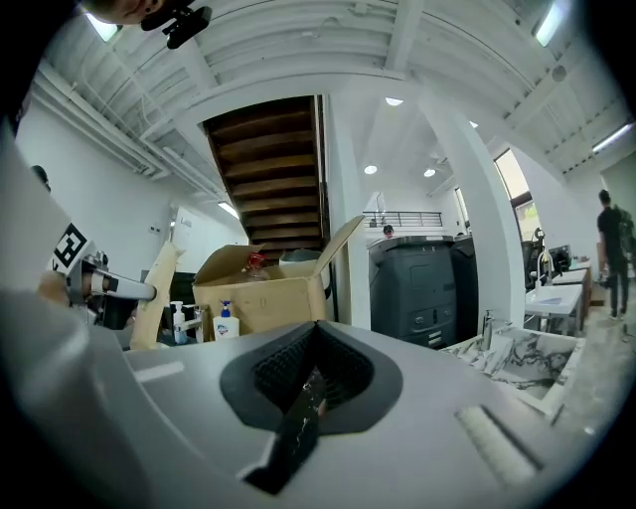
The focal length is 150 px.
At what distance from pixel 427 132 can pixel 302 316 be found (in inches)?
173.78

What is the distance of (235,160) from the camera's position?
156.7 cm

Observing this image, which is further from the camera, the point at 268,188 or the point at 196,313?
the point at 268,188

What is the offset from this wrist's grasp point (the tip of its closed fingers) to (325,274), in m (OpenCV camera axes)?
(0.068, 0.192, 1.361)

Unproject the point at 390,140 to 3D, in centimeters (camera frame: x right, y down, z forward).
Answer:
(181.3, -280.5, 314.0)

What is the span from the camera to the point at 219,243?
323.4 centimetres

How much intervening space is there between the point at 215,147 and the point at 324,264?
6.516 feet

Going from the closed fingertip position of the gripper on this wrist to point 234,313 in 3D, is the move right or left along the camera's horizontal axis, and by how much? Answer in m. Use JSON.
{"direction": "left", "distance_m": 0.302}

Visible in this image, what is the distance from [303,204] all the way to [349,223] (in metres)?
1.496

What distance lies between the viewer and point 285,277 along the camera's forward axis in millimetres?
1018

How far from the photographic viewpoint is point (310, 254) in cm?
144.8

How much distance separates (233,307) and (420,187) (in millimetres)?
6764

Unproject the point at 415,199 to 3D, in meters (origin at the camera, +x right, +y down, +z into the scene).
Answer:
(3.765, -1.980, 5.111)

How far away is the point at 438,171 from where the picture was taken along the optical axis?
12.654 ft

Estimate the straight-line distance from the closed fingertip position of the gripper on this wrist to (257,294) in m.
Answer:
0.425

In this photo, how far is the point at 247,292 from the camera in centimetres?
47.3

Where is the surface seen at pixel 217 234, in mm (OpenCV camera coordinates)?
(-2448, -383, 3195)

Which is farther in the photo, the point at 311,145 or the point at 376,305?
the point at 311,145

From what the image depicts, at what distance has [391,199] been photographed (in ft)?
16.962

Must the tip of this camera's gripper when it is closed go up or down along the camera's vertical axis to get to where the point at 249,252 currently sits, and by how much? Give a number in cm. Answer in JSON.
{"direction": "up", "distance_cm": 4.2}

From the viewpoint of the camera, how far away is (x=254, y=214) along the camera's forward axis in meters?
2.199

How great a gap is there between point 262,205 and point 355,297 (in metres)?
1.863

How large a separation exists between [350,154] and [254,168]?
131.3 centimetres

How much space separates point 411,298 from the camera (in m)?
0.751

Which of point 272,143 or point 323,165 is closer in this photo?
point 272,143

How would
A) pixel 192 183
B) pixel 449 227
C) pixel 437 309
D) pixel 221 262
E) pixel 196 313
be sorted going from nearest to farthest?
1. pixel 196 313
2. pixel 221 262
3. pixel 437 309
4. pixel 192 183
5. pixel 449 227

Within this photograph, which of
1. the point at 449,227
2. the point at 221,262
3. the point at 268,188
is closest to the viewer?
the point at 221,262
